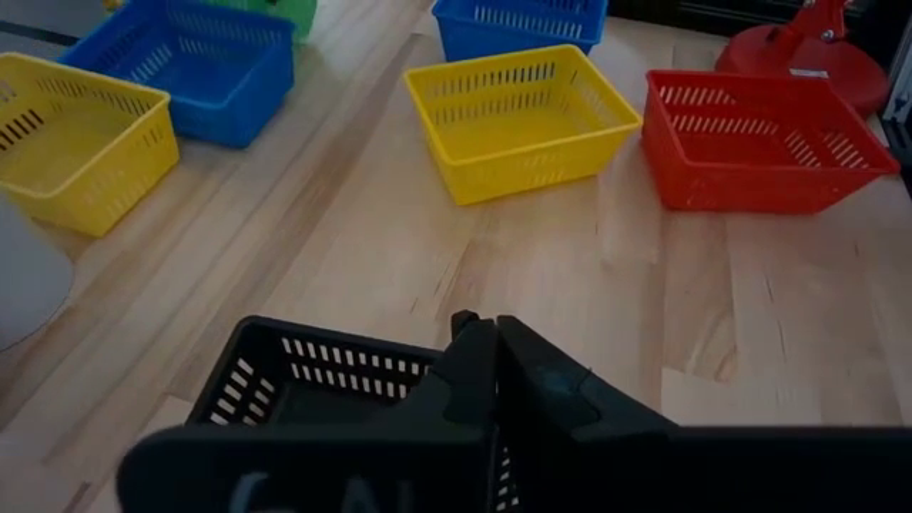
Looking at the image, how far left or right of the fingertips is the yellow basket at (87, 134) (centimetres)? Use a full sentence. To line the gripper up with the yellow basket at (87, 134), it needs to move 32.3 centimetres left.
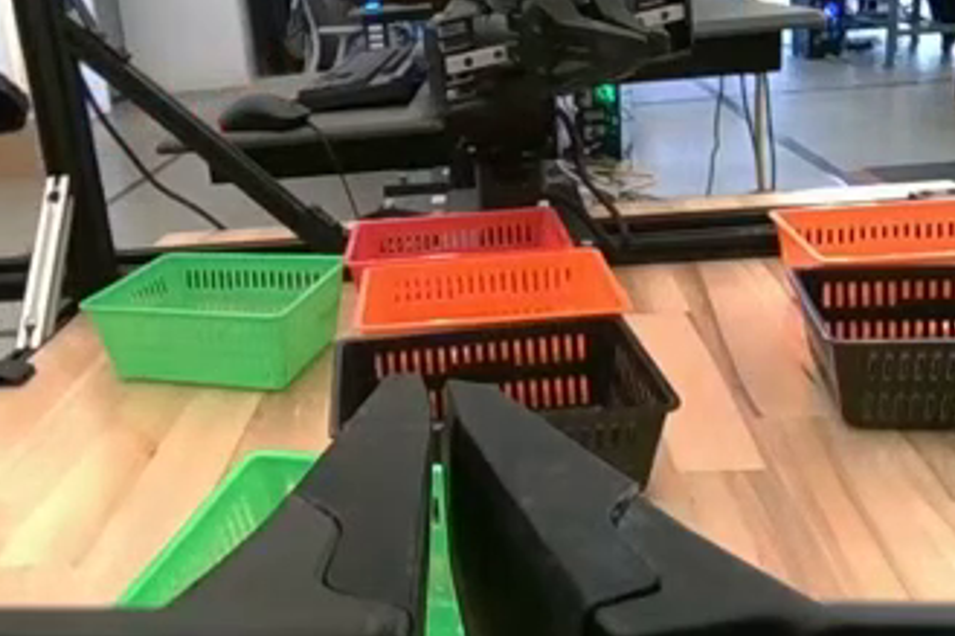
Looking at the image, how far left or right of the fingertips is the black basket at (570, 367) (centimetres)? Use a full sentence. To line the gripper up with the black basket at (570, 367), it needs to move 10.6 centimetres right.
